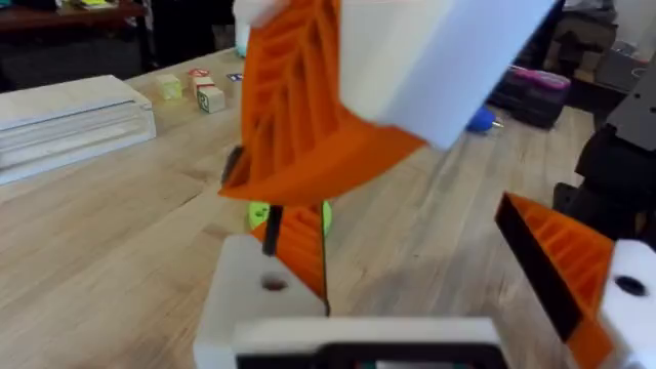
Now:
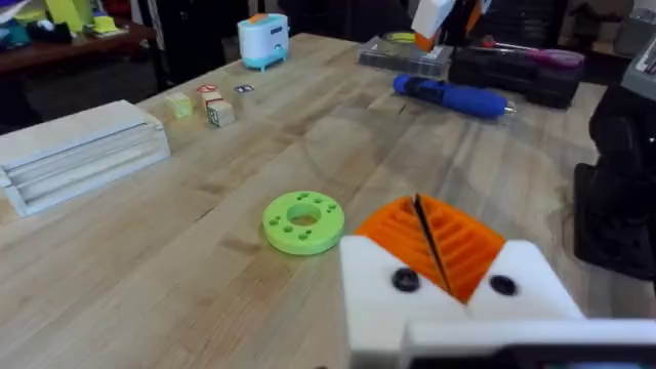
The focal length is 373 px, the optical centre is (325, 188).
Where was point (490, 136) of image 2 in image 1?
[476, 149]
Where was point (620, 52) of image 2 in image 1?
[600, 82]
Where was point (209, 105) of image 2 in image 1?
[200, 89]
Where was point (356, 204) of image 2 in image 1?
[343, 203]
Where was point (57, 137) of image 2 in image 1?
[38, 106]
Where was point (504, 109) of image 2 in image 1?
[492, 123]
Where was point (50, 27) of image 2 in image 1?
out of view
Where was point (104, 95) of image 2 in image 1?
[83, 70]
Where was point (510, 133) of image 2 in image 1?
[496, 148]
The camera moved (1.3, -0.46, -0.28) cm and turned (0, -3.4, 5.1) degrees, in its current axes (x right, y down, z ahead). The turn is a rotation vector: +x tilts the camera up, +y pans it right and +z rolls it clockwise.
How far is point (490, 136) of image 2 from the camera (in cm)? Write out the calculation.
Match in image 1: (476, 149)
Lens distortion: small
Without the rotation = (476, 149) rotated by (0, 3.4, -5.1) degrees = (498, 133)
Parallax in x = 498 - 490 = 8 px, too small to triangulate
Depth ≈ 59.8 cm
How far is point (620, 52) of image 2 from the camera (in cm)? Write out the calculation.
Match in image 1: (600, 82)
Lens distortion: small
Without the rotation = (600, 82) rotated by (0, 3.4, -5.1) degrees = (624, 51)
Parallax in x = 624 - 620 = 4 px, too small to triangulate
Depth ≈ 153.2 cm
